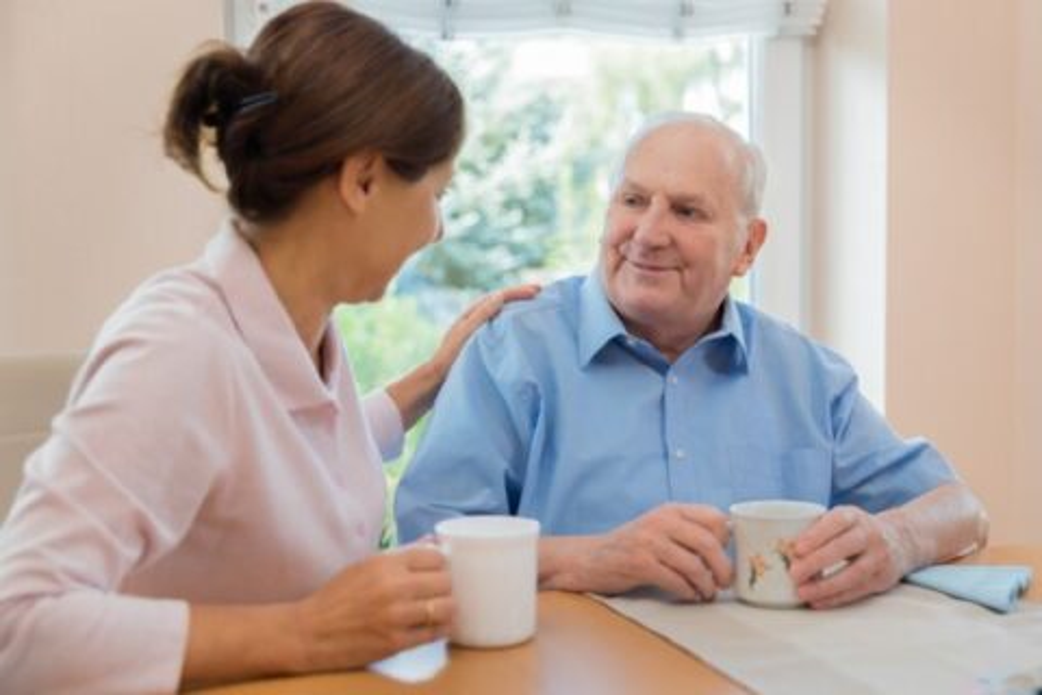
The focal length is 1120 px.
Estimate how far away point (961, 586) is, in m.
1.182
